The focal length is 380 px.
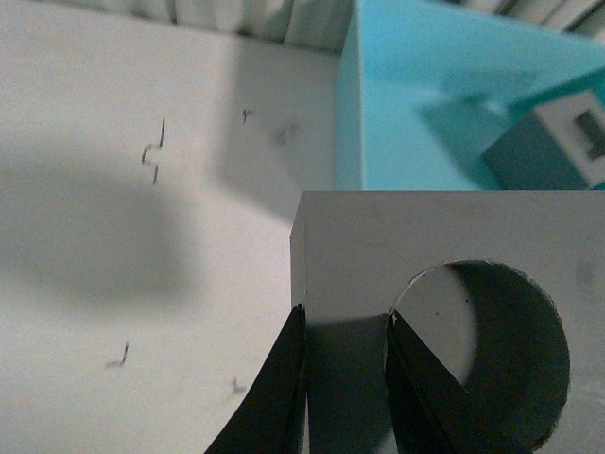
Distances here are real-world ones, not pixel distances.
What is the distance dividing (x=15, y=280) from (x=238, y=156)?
206 mm

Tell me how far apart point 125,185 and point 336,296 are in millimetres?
293

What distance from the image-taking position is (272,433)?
6.1cm

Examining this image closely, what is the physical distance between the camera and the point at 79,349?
0.273m

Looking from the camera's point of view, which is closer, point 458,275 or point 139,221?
point 458,275

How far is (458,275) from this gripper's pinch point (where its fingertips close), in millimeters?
41

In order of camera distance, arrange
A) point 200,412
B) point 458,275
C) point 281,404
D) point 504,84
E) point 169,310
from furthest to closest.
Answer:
point 504,84 → point 169,310 → point 200,412 → point 458,275 → point 281,404

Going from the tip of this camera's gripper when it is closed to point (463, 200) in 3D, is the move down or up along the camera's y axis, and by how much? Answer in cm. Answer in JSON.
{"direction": "up", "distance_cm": 3.0}

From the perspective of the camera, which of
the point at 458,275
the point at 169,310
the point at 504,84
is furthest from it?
the point at 504,84

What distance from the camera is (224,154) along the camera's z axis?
0.360 metres

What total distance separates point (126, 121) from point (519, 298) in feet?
1.174

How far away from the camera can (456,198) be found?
0.333ft

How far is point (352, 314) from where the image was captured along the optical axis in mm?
92

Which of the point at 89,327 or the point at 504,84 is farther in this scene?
the point at 504,84

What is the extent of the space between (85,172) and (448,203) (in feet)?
1.063

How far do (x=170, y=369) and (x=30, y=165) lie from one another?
0.211m

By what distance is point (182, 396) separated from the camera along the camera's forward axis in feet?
0.897

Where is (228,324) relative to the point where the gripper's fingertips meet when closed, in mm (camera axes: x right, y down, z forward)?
(-68, 52, 199)

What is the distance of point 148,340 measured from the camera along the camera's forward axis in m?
0.284

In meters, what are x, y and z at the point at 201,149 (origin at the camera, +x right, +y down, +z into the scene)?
(-0.095, -0.079, 0.358)

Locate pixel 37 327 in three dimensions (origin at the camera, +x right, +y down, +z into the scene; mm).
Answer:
(-193, 69, 273)

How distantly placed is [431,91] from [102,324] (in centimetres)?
41.9

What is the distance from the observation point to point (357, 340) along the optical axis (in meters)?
0.091

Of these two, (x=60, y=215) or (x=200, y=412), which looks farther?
(x=60, y=215)

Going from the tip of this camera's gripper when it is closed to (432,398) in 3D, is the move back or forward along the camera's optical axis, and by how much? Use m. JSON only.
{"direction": "back", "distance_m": 0.033}

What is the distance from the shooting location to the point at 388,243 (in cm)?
9.6

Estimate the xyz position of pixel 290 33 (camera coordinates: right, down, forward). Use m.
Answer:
(-0.013, -0.218, 0.411)
